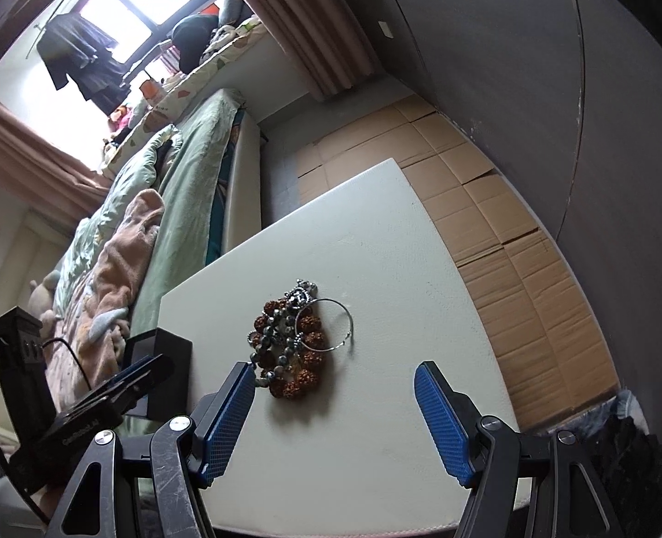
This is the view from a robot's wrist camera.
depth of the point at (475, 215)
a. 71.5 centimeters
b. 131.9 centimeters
a.
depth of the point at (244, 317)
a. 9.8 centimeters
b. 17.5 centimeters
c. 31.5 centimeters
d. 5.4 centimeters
c.
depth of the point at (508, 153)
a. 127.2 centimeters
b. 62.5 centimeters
b.
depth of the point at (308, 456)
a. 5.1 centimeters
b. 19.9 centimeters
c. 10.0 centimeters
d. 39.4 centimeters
b.
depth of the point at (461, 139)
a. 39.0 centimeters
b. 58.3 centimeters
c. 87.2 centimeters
c.
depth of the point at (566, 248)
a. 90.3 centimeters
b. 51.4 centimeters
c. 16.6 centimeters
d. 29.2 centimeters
b.
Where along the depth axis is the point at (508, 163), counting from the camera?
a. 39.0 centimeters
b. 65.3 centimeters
b.
